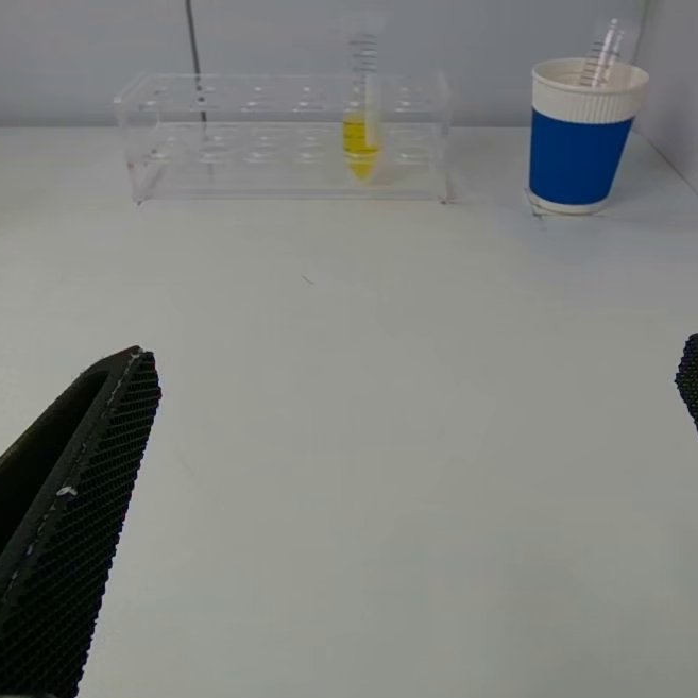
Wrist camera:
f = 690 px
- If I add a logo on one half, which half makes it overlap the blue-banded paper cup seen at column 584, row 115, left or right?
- right
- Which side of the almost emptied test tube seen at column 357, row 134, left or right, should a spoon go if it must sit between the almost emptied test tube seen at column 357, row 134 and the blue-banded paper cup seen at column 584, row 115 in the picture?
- right
